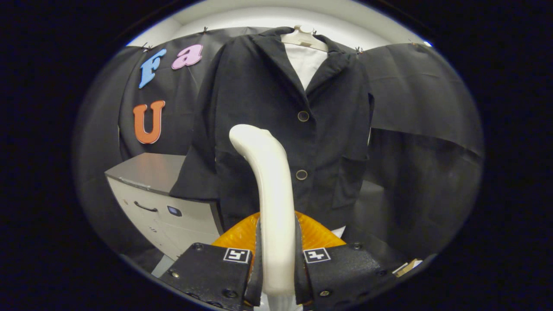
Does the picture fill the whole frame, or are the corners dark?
The corners are dark, with the scene showing only inside a rounded fisheye view.
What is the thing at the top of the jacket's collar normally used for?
Hanging up clothes
Let me know the depth of the surface at (377,84). In centimetres, please.
57.3
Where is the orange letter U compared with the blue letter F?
The orange U is below the blue F.
Find the depth of the hanging black jacket at pixel (276,99). In centimetres, please.
24.1
How far away from the viewer does the surface at (313,147) sit in centimetres?
25.9
What's the distance from my viewpoint to the surface at (270,227) in centimetres?
9.0
